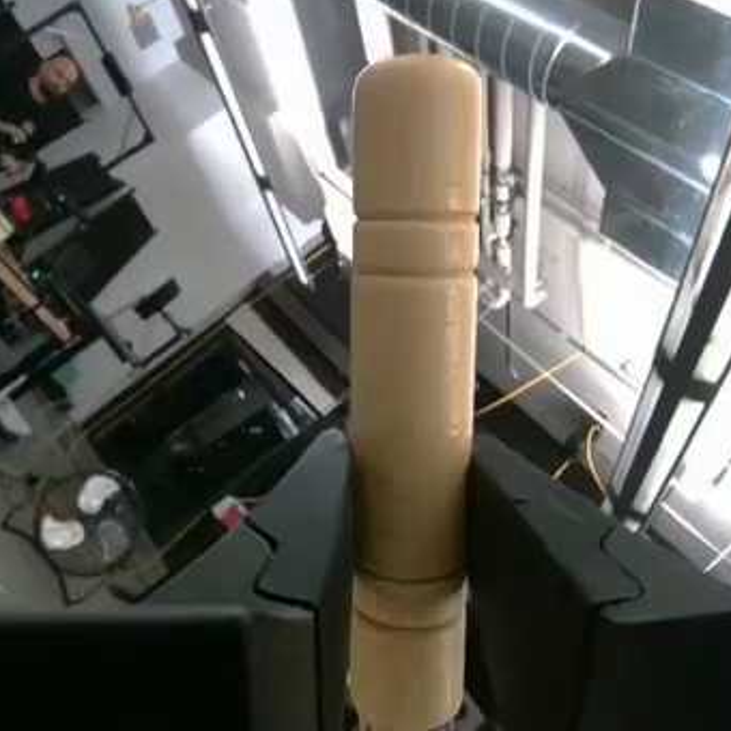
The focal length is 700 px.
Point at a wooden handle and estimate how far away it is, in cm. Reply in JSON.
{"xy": [420, 99], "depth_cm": 8.8}
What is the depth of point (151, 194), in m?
4.706
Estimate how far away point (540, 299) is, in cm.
363.6
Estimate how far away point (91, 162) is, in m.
4.442
